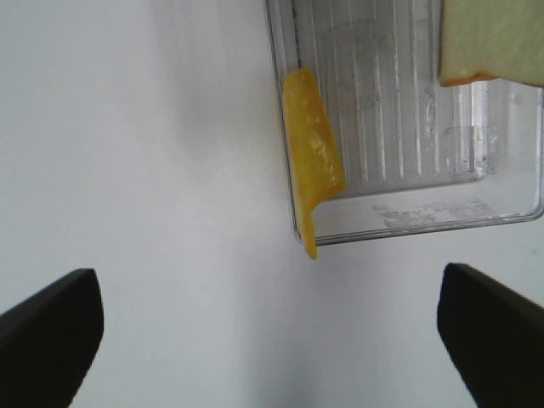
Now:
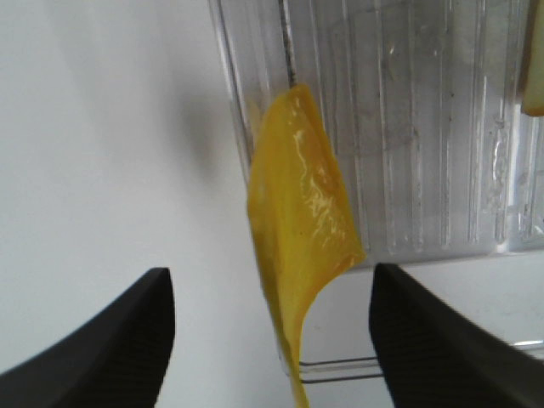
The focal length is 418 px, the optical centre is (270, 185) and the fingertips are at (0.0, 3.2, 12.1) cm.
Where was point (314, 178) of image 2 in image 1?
[314, 127]
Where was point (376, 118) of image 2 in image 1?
[353, 90]
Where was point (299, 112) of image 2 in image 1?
[304, 83]
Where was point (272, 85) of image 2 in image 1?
[288, 67]
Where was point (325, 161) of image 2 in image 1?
[320, 116]
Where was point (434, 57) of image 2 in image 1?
[386, 52]
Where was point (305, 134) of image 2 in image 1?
[307, 98]
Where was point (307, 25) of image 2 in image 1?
[310, 31]
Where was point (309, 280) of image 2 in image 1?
[312, 192]
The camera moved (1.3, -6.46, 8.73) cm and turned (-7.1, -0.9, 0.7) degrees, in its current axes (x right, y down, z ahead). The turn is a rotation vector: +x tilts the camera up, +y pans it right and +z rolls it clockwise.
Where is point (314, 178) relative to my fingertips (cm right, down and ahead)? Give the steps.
Match in image 1: (314, 127)
Lens distortion: small
Without the rotation = (314, 127) rotated by (7.1, 0.9, -0.7) degrees = (321, 72)
Shift in y = 72 - 178 = -106 px
Pixels from centre = 72 - 185 = -113 px
Depth = (focal length * move down - pixels from centre * move ahead) / shift = (418 * (-6.46) - (-113) * 8.73) / (-106) = (-2700.28 - (-986.49)) / (-106) = -1713.79 / (-106) = 16.2 cm
Right of the camera = (x - centre x) * depth / focal length = (314 - 270) * 16.2 / 418 = 1.7 cm
Down from the camera = (y - centre y) * depth / focal length = (178 - 185) * 16.2 / 418 = -0.3 cm
From the fingertips = (right, down, depth) - fingertips = (1.7, -0.3, 16.2) - (0.0, 3.2, 12.1) = (1.7, -3.5, 4.1) cm
Between the fingers? no
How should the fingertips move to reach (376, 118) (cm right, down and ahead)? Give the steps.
Match in image 1: (353, 90)
Lens distortion: small
Without the rotation = (353, 90) rotated by (7.1, 0.9, -0.7) degrees = (362, 32)
Shift in y = 32 - 118 = -86 px
Pixels from centre = 32 - 185 = -153 px
Depth = (focal length * move down - pixels from centre * move ahead) / shift = (418 * (-6.46) - (-153) * 8.73) / (-86) = (-2700.28 - (-1335.69)) / (-86) = -1364.59 / (-86) = 15.9 cm
Right of the camera = (x - centre x) * depth / focal length = (376 - 270) * 15.9 / 418 = 4.0 cm
Down from the camera = (y - centre y) * depth / focal length = (118 - 185) * 15.9 / 418 = -2.5 cm
From the fingertips = (right, down, depth) - fingertips = (4.0, -2.5, 15.9) - (0.0, 3.2, 12.1) = (4.0, -5.7, 3.8) cm
Between the fingers? no
